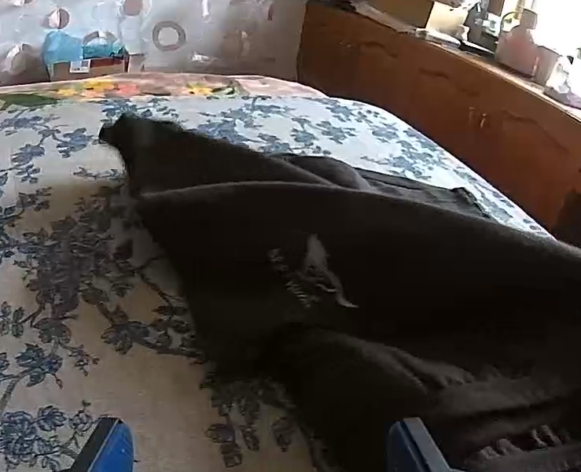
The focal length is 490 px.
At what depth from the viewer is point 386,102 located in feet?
6.287

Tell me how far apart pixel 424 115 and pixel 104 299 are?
1713 mm

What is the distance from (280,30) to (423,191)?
2121 mm

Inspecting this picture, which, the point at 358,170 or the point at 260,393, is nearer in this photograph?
the point at 260,393

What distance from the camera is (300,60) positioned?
2382 millimetres

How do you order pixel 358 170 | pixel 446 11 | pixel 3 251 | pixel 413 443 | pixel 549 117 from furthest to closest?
pixel 446 11, pixel 549 117, pixel 358 170, pixel 3 251, pixel 413 443

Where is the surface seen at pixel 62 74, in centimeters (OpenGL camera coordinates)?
(-86.7, 66.3, -169.8)

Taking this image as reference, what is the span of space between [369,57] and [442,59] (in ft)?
1.313

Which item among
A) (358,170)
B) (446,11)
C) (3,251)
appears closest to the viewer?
(3,251)

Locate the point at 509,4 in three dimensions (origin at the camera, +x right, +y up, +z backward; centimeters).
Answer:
(92.9, 101.5, -176.9)

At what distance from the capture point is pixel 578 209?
52.25 inches

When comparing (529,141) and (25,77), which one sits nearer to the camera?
(529,141)

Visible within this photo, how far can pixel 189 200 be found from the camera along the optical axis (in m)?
0.241

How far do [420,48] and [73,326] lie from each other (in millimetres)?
1797

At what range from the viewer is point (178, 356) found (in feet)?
0.653

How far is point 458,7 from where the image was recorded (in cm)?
177.6

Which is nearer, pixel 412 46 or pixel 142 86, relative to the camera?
pixel 142 86

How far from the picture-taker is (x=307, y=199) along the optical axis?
0.753 feet

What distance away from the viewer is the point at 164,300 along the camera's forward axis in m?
0.226

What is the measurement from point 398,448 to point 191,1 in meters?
2.227

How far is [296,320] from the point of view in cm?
20.6

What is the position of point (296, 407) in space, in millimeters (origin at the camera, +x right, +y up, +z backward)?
(3, -69, -189)

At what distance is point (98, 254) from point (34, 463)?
0.127 meters
